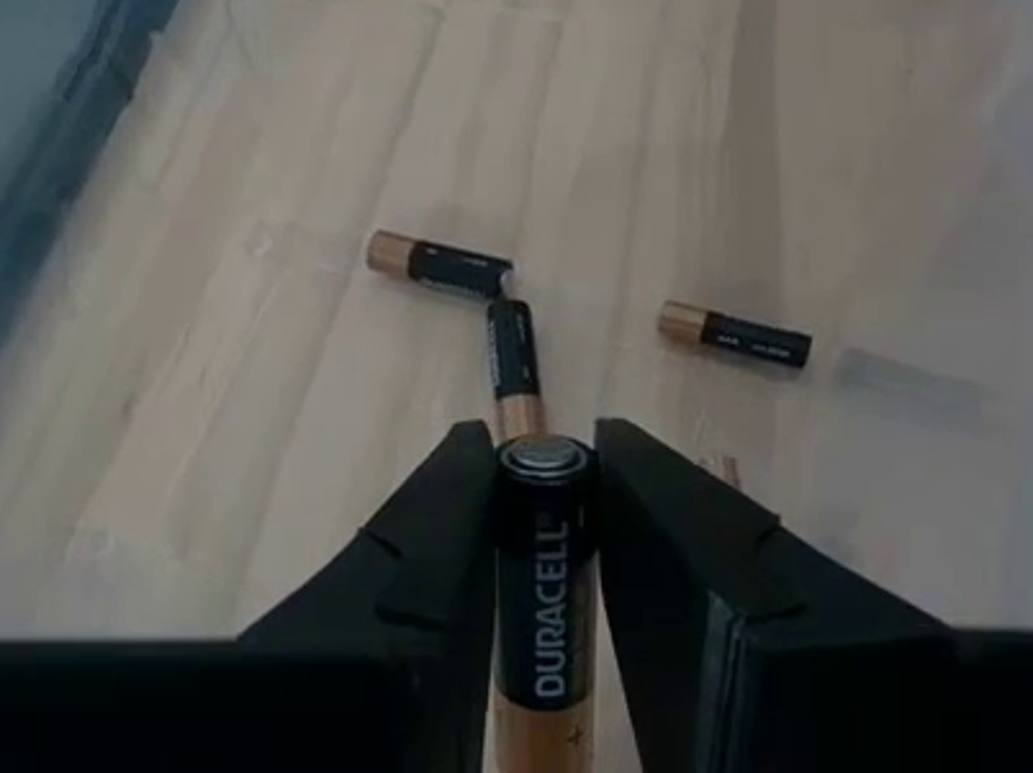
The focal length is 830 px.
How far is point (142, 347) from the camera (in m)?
0.300
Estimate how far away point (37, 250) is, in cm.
33.1
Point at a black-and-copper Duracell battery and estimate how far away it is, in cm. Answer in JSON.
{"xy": [443, 268], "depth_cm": 27.2}
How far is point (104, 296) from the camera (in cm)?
31.5
